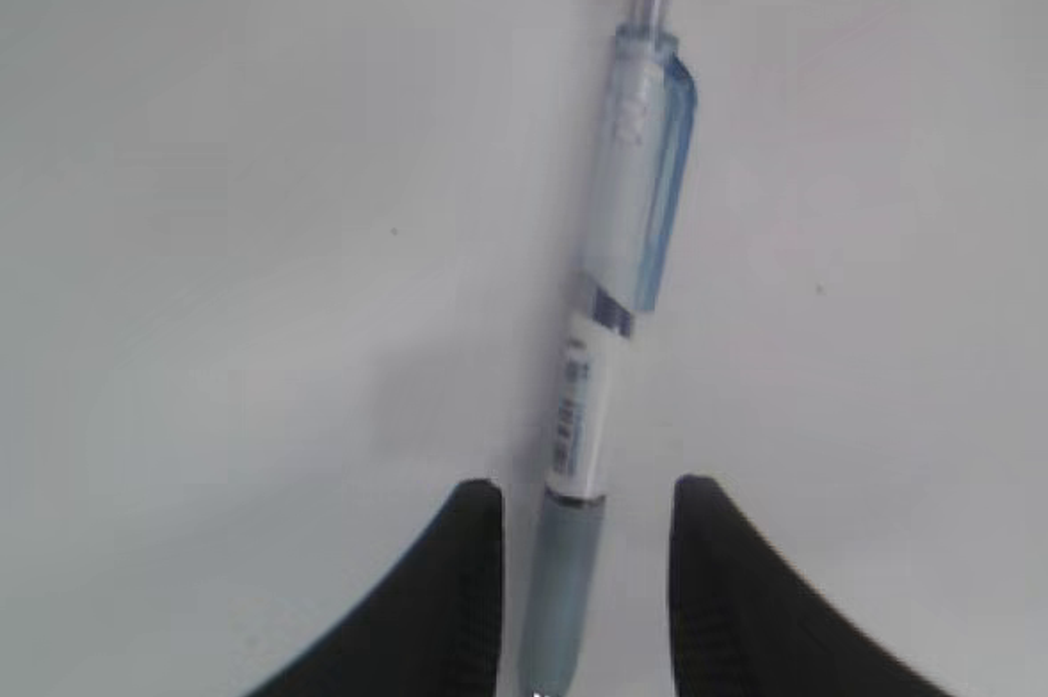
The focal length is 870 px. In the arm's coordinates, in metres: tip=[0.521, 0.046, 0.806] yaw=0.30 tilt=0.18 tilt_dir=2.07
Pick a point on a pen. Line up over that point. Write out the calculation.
Pen: at (588, 447)
Where the gripper would land: (590, 449)
Offset right in the image ≈ 0.000 m
Offset up in the image ≈ 0.000 m
Image right, in the arm's axes = (cos(yaw), sin(yaw)) = (cos(0.30), sin(0.30)) = (0.955, 0.296)
Image up, in the arm's axes = (-sin(yaw), cos(yaw)) = (-0.296, 0.955)
Move = offset right × image right + offset up × image up = 0.000 × (0.955, 0.296) + 0.000 × (-0.296, 0.955) = (0.000, 0.000) m
New position = tip + move = (0.521, 0.046) + (0.000, 0.000) = (0.521, 0.046) m
Distance to move = √(0.000² + 0.000²) = 0.000 m
Lined up before the move (within 0.02 m)? 0.000 < 0.02, so yes
